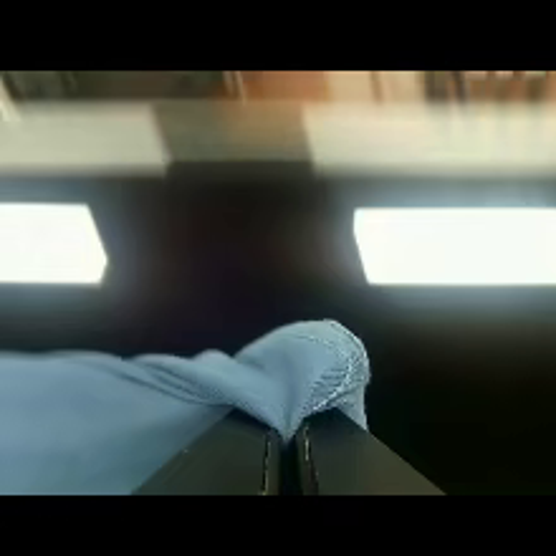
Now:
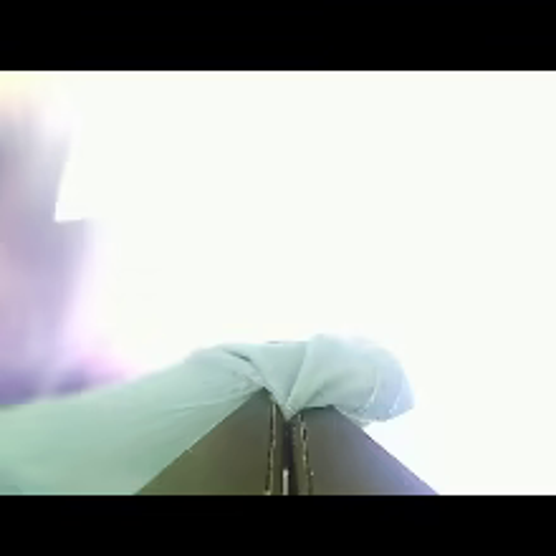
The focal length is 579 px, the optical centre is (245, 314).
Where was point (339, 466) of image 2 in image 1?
on the gripper
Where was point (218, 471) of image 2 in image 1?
on the gripper
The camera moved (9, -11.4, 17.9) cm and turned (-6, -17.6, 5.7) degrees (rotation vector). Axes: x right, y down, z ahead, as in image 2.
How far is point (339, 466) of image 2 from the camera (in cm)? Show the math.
Same point in image 1: it moves with the camera, so can't triangulate
Depth ~ 11.2 cm
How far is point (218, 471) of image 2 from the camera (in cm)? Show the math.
Same point in image 1: it moves with the camera, so can't triangulate
Depth ~ 10.7 cm
